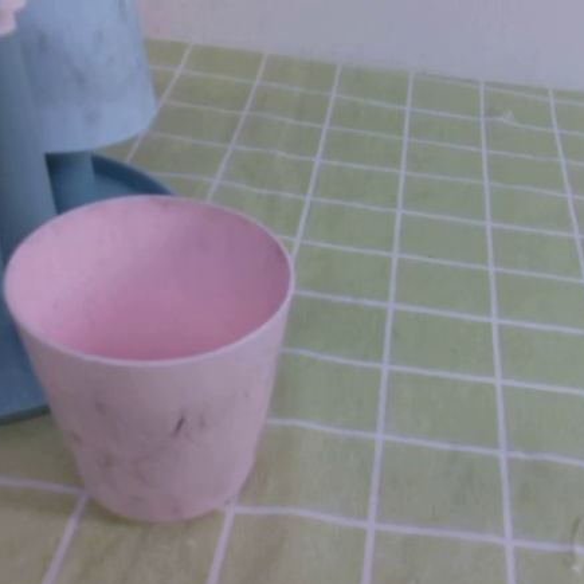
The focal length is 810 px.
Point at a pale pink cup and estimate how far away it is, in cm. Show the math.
Pixel: (148, 302)
Edges: (115, 200), (236, 493)
Size in the image = √((236 - 115)² + (493 - 200)²) = 317 px
True size ≈ 10.4 cm
Depth = focal length × true size / size in the image = 810 × 10.4 / 317 = 26.6 cm
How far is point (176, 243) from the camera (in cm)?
26.7
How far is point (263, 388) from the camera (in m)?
0.246
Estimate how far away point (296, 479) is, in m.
0.293
